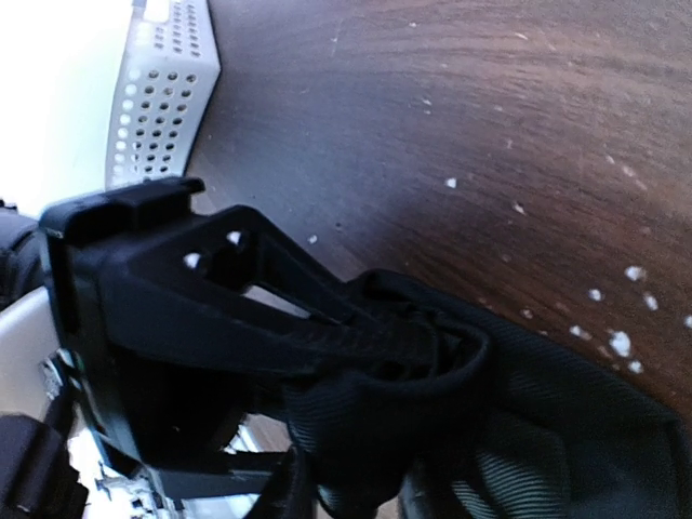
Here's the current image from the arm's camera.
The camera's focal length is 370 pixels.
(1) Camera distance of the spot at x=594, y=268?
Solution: 0.069 metres
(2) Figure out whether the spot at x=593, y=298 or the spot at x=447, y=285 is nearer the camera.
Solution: the spot at x=593, y=298
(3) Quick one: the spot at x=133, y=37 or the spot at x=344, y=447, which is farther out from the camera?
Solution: the spot at x=133, y=37
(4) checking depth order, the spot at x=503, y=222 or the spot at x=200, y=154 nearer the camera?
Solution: the spot at x=503, y=222
